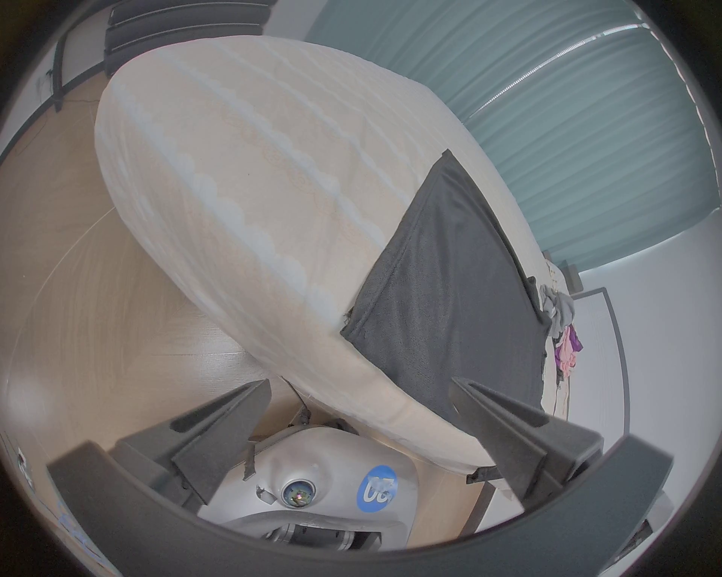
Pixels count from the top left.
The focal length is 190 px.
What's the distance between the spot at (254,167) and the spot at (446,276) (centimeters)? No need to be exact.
Straight line: 21 cm.
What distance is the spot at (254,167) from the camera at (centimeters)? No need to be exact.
12 cm, roughly.
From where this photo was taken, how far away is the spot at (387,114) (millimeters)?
Depth: 268 mm.
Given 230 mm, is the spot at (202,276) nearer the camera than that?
Yes
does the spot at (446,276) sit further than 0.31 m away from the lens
No
